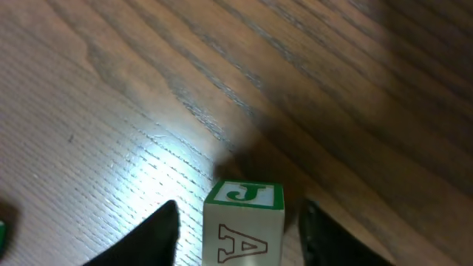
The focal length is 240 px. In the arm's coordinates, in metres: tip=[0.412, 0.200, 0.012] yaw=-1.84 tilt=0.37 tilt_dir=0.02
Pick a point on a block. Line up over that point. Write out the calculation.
Block: pixel (244, 226)
Going straight down, the gripper lands at: (233, 220)
Offset right in the picture ≈ 0.005 m
Offset up in the picture ≈ 0.004 m
Picture right, in the arm's axes = (cos(yaw), sin(yaw)) = (cos(-1.84), sin(-1.84)) = (-0.266, -0.964)
Picture up, in the arm's axes = (-sin(yaw), cos(yaw)) = (0.964, -0.266)
Move = offset right × picture right + offset up × picture up = 0.005 × (-0.266, -0.964) + 0.004 × (0.964, -0.266) = (0.003, -0.006) m
New position = tip + move = (0.412, 0.200) + (0.003, -0.006) = (0.415, 0.194) m
Distance to move = √(0.003² + (-0.006)²) = 0.007 m
Lined up before moving (within 0.02 m)? 0.007 < 0.02, so yes
